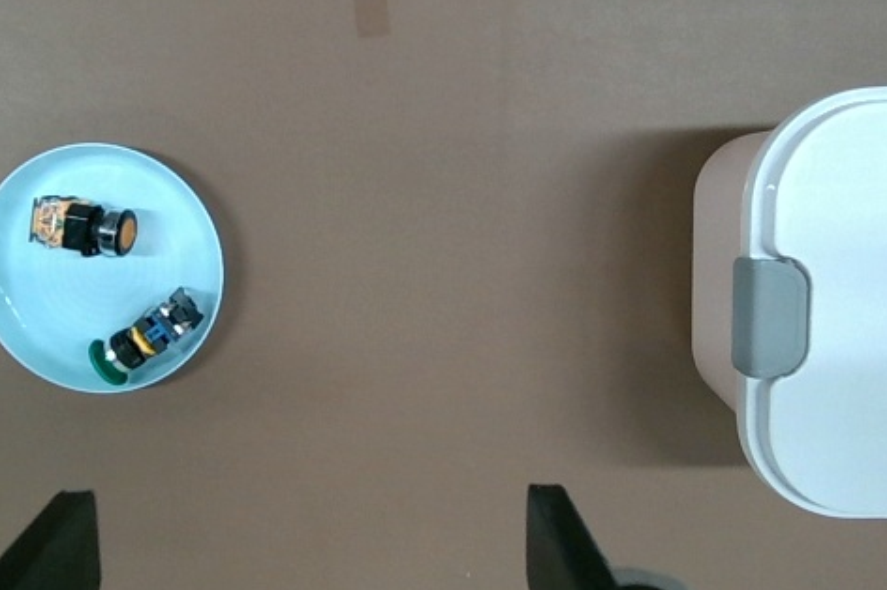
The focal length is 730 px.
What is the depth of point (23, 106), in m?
0.537
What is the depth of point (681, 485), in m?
0.559
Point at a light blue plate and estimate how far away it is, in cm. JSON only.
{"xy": [49, 301], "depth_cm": 54.8}
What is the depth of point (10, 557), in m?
0.122
